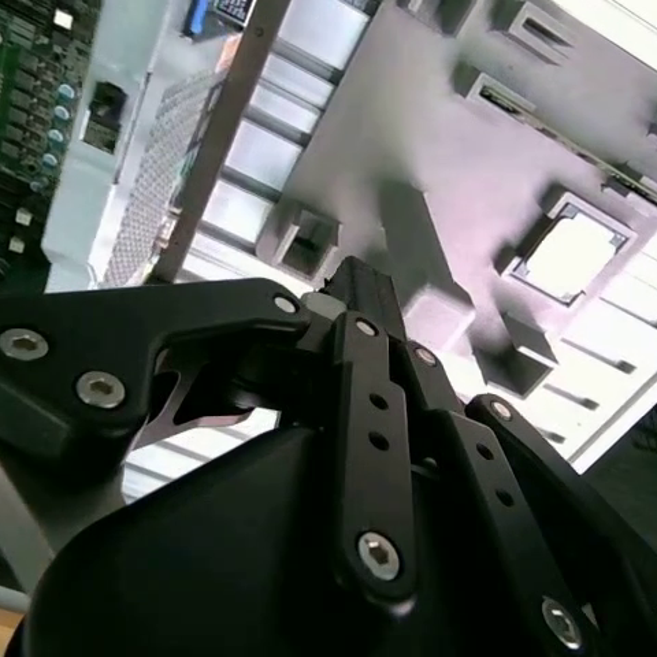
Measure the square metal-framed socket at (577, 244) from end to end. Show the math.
Real size ≈ 6.0 cm
Edge pixels: (544, 294), (600, 211)
Size in pixels = √((600 - 544)² + (294 - 211)²) = 100 px
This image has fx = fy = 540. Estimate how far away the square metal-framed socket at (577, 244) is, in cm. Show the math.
Depth = focal length · real size / size in pixels = 540 · 6.0 / 100 = 32.4 cm
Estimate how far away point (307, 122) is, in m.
0.319
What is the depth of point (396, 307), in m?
0.150
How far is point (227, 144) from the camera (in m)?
0.311
